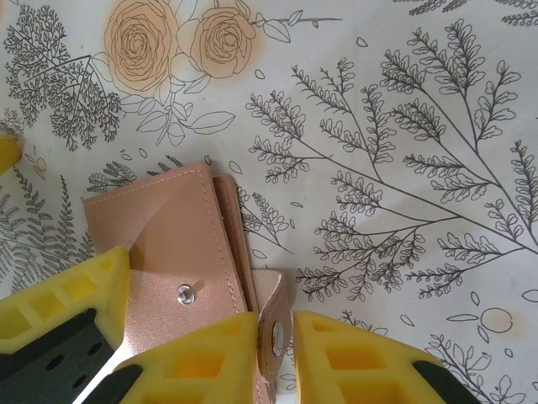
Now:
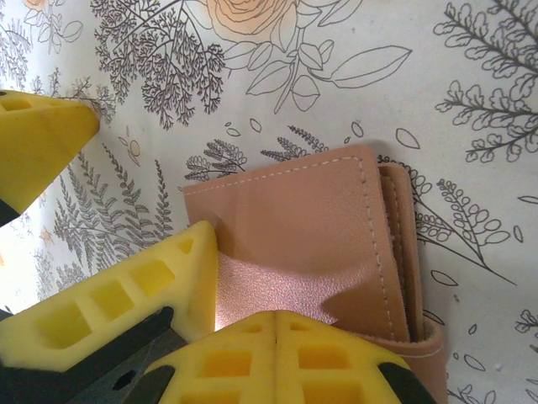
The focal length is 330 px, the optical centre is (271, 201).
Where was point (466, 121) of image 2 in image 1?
[264, 159]
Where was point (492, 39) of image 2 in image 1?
[272, 115]
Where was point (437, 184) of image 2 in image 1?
[252, 195]
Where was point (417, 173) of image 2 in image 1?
[241, 189]
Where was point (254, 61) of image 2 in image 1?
[142, 109]
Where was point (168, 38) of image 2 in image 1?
[76, 82]
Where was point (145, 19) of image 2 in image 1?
[56, 64]
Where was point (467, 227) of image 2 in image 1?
[268, 221]
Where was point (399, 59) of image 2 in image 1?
[229, 120]
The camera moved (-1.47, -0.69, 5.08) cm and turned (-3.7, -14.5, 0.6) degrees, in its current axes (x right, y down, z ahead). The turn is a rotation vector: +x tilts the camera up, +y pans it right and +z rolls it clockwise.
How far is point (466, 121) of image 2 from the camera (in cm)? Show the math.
Same point in image 1: (264, 159)
Lens distortion: small
Corrected for the turn = (264, 159) rotated by (3.7, 14.5, -0.6) degrees = (349, 135)
Disparity in x = 349 - 466 = -117 px
Pixels from centre = 349 - 271 = 78 px
Depth = (focal length * move right - pixels from centre * move ahead) / disparity = (330 * (-1.47) - 78 * 5.08) / (-117) = (-485.1 - 396.24) / (-117) = -881.34 / (-117) = 7.5 cm
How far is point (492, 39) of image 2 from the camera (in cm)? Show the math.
Same point in image 1: (272, 115)
Lens distortion: small
Corrected for the turn = (272, 115) rotated by (3.7, 14.5, -0.6) degrees = (357, 88)
Disparity in x = 357 - 492 = -135 px
Pixels from centre = 357 - 271 = 86 px
Depth = (focal length * move right - pixels from centre * move ahead) / disparity = (330 * (-1.47) - 86 * 5.08) / (-135) = (-485.1 - 436.88) / (-135) = -921.98 / (-135) = 6.8 cm
